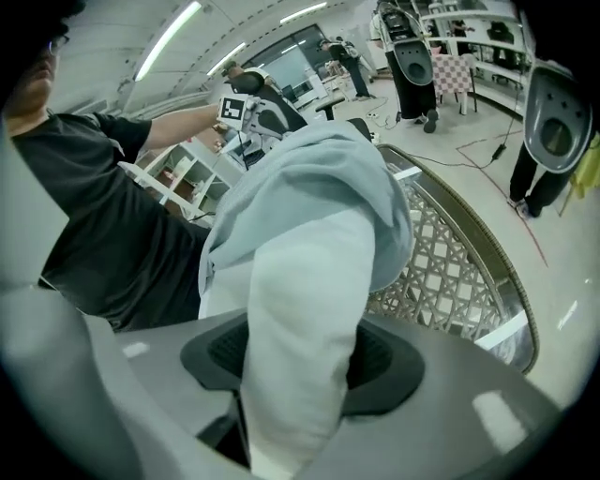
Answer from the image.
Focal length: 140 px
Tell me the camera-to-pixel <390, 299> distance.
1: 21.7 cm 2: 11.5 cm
1
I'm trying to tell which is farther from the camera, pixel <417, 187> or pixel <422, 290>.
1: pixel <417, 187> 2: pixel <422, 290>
1
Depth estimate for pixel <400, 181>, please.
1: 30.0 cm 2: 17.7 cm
1
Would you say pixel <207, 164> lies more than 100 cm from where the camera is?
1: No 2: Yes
2
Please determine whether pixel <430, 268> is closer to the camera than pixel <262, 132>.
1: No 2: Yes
2
